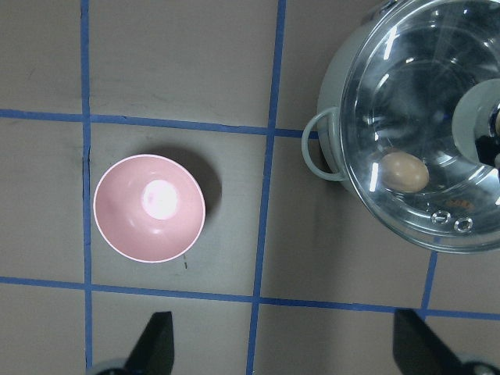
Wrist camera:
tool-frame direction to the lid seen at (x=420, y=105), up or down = up
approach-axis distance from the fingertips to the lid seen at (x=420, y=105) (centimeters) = 25.8
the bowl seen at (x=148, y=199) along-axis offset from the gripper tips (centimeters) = 32.2
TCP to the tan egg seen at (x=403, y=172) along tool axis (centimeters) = 24.6
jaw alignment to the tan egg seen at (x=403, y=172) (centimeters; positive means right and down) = [15.5, -5.0]
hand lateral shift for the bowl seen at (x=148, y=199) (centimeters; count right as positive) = -15.0
